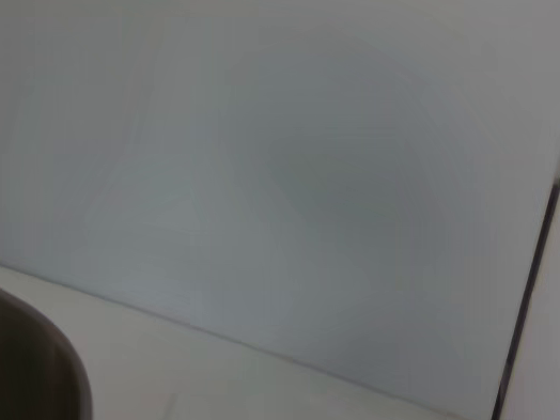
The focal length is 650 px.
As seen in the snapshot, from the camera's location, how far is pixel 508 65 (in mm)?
332

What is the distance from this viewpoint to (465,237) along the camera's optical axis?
0.353 metres

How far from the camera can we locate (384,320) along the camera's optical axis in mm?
379

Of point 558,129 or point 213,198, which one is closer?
point 558,129

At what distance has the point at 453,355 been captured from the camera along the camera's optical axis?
367 mm

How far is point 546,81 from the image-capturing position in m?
0.327

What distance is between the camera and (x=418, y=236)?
1.191 ft

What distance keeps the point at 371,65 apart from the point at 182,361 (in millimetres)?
201

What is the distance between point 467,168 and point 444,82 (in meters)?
0.047

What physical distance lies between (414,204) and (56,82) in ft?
0.837

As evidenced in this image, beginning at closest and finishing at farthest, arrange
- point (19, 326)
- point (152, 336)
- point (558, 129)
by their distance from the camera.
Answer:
1. point (19, 326)
2. point (558, 129)
3. point (152, 336)

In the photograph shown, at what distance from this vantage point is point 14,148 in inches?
18.23

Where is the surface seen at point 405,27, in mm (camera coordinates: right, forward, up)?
(67, 348, 98)

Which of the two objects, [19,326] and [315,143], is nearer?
[19,326]

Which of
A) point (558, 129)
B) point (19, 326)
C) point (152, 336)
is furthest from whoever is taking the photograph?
point (152, 336)

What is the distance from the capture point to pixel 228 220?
407mm

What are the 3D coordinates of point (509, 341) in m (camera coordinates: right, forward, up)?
(0.123, 0.354, -0.071)

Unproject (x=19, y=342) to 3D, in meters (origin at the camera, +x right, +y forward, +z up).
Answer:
(-0.078, 0.195, -0.040)

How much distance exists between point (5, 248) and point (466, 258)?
0.330 m

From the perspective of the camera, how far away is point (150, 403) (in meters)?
0.331

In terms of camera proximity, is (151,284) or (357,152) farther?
(151,284)

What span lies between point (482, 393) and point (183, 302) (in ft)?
0.631

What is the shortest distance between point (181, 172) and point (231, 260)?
65 mm
